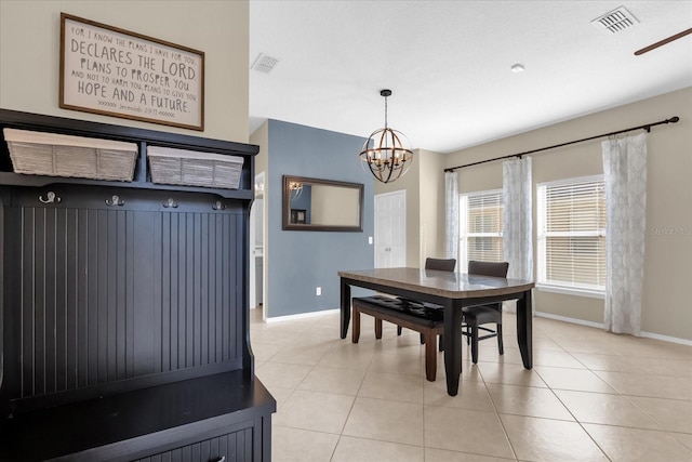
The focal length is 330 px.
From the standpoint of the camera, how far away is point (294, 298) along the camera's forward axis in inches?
179

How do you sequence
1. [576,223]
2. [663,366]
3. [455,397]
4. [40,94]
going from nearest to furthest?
[40,94], [455,397], [663,366], [576,223]

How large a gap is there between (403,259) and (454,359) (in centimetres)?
392

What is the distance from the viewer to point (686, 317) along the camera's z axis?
135 inches

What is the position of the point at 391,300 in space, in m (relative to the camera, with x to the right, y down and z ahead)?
(0.47, 0.71, 3.43)

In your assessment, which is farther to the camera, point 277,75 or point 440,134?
point 440,134

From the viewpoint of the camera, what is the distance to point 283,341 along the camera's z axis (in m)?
3.58

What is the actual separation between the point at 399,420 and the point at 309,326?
2.28 metres

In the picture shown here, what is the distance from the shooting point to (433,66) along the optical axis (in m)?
3.04

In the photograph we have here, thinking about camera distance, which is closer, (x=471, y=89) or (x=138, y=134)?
(x=138, y=134)

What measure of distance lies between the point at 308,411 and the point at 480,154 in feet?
16.2

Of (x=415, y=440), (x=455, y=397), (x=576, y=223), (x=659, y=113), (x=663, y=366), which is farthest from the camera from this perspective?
(x=576, y=223)

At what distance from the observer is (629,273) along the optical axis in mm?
3762

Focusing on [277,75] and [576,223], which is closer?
[277,75]

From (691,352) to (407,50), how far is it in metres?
3.89

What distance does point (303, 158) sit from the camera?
4.65m

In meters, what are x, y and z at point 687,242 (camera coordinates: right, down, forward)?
(3.52, 0.12, 3.45)

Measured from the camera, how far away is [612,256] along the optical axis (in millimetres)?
3896

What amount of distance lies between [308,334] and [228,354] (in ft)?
8.79

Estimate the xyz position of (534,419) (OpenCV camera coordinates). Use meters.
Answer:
(1.15, 1.14, 2.04)

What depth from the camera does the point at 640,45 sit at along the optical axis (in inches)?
108

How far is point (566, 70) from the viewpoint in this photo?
3146 millimetres

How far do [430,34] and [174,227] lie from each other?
7.86ft
